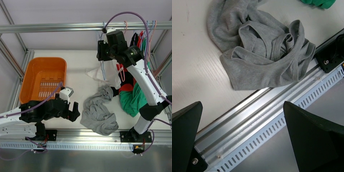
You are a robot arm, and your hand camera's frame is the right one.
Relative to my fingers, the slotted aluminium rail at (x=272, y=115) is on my right.
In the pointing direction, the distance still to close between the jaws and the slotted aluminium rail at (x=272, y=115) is 10 cm.
